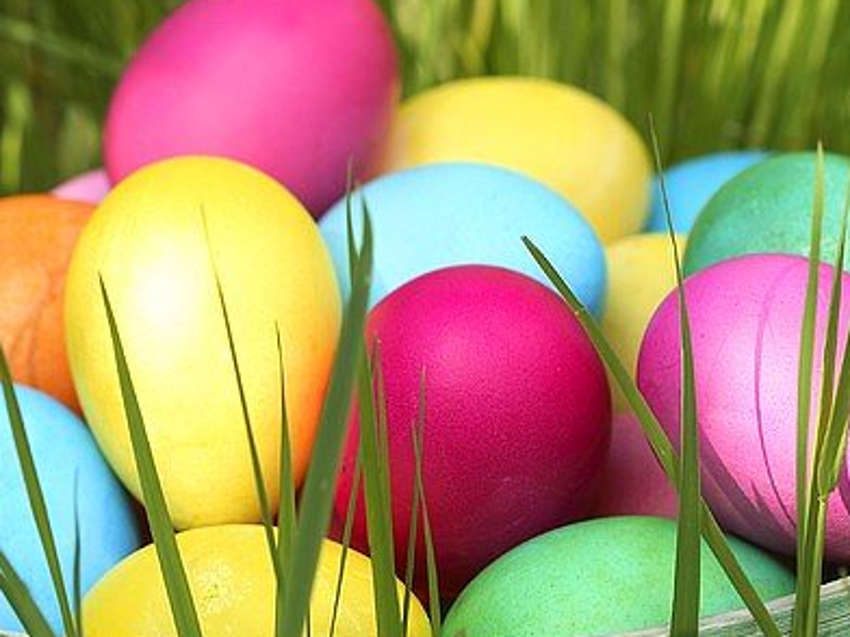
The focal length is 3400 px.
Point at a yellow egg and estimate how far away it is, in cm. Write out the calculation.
Pixel: (183, 328)
Edges: (194, 157), (217, 518)
Size in the image = √((217 − 194)² + (518 − 157)²) = 362 px
True size ≈ 5.8 cm
Depth = focal length × true size ÷ size in the image = 3400 × 5.8 ÷ 362 = 54.5 cm
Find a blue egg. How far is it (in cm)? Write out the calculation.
Pixel: (465, 228)
Edges: (322, 217), (599, 239)
Size in the image = √((599 − 322)² + (239 − 217)²) = 278 px
True size ≈ 4.7 cm
Depth = focal length × true size ÷ size in the image = 3400 × 4.7 ÷ 278 = 57.5 cm
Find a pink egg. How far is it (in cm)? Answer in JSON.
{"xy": [768, 395], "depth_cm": 52.6}
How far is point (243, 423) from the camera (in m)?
0.53
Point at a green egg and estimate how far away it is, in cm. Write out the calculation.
Pixel: (597, 583)
Edges: (456, 605), (783, 562)
Size in the image = √((783 − 456)² + (605 − 562)²) = 330 px
True size ≈ 5.0 cm
Depth = focal length × true size ÷ size in the image = 3400 × 5.0 ÷ 330 = 51.5 cm
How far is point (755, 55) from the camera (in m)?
0.68
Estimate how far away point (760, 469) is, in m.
0.53
